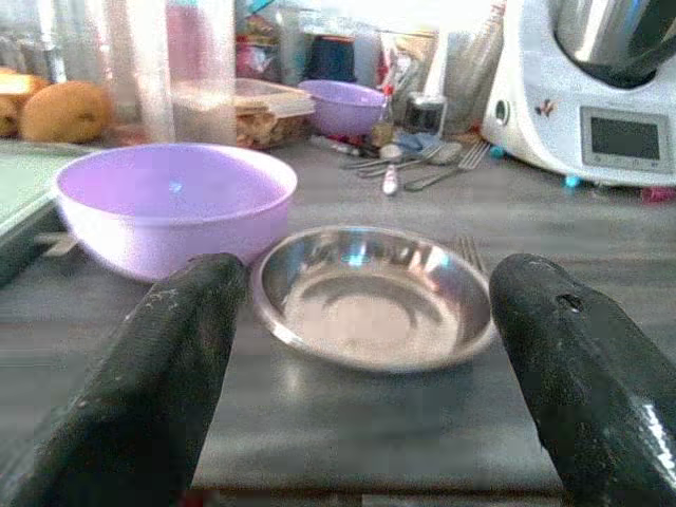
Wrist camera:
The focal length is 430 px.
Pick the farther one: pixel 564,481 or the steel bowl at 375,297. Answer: The steel bowl at 375,297
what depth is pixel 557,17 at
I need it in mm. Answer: 586 mm
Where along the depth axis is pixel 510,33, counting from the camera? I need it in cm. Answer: 56.8 cm
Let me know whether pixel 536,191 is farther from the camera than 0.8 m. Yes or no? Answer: No
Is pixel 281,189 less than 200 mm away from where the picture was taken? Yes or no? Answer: No
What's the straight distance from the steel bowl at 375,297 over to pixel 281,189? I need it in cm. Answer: 9.2 cm
